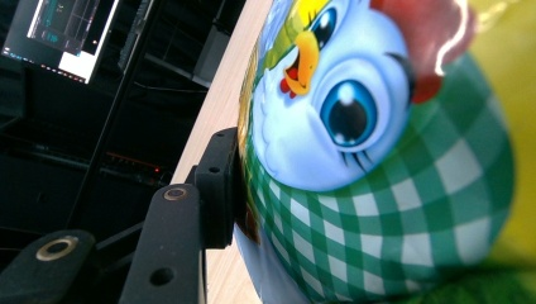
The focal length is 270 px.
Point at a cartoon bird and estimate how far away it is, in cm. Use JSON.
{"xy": [377, 172], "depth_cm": 5.2}
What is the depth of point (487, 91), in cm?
4.0
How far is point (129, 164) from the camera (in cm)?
145.0
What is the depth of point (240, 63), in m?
0.423
